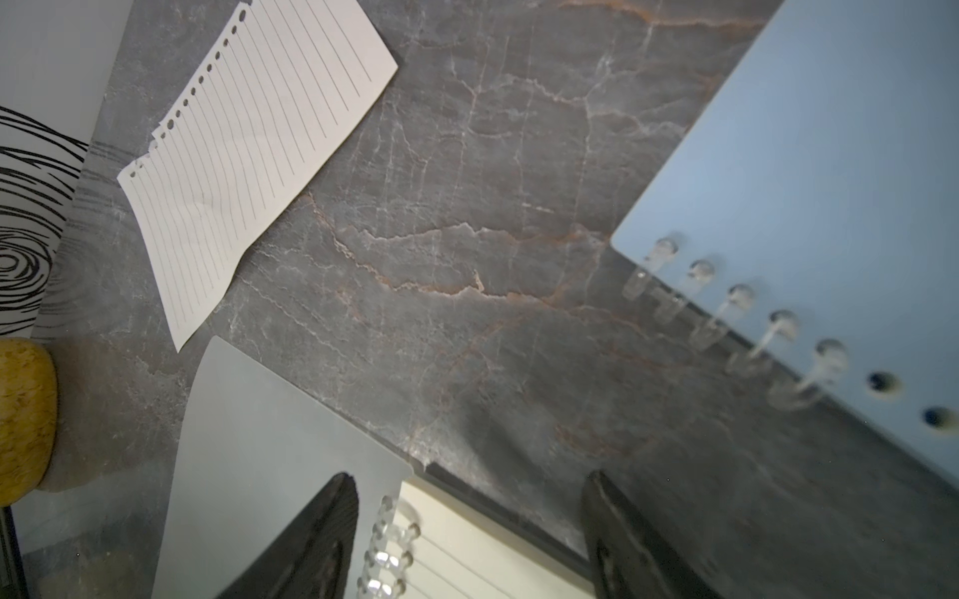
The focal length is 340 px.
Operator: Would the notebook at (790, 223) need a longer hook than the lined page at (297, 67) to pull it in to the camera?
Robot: no
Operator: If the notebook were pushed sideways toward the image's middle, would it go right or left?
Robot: left
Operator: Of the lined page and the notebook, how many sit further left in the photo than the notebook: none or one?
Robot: one
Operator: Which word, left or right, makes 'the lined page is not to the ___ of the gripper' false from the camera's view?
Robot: left
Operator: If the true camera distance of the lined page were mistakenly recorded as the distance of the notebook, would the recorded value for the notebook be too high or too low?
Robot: too high
